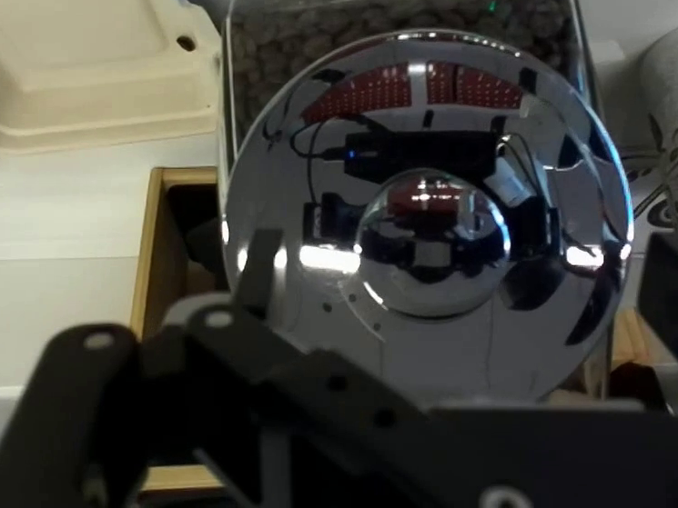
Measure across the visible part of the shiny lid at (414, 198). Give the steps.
Real span ≈ 12.6 cm
Endpoints: (254, 124), (619, 295)
Span in pixels = √((619 − 254)² + (295 − 124)²) = 403 px
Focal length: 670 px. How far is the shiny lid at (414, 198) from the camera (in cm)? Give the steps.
Distance from the camera = focal length × real span / span in pixels = 670 × 12.6 / 403 = 20.9 cm
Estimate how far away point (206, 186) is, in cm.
42.8
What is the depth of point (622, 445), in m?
0.088
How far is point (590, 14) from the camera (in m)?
0.341
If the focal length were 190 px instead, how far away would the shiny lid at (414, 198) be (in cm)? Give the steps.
Distance from the camera = focal length × real span / span in pixels = 190 × 12.6 / 403 = 5.9 cm
